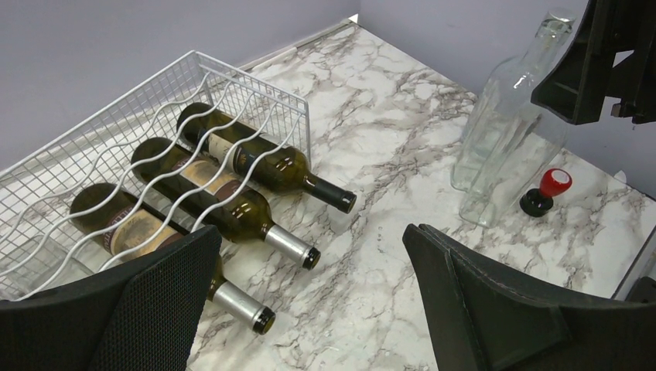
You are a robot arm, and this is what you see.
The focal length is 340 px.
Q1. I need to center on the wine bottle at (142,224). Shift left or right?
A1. left

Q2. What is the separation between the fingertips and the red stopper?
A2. roughly 0.442 metres

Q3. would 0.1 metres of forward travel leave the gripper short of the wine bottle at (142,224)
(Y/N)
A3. Y

